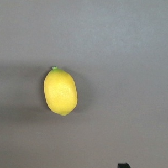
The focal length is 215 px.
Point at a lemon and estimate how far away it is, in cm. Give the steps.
Position in the image: (60, 92)
Edge pixels: (55, 67), (65, 114)
Apparent size = sqrt((65 - 55)^2 + (114 - 67)^2) = 48 px
True size: about 9.1 cm
Depth = focal length * true size / apparent size = 215 * 9.1 / 48 = 40.8 cm
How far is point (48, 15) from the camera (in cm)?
40.7
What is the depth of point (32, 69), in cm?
42.9
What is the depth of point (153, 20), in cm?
40.6
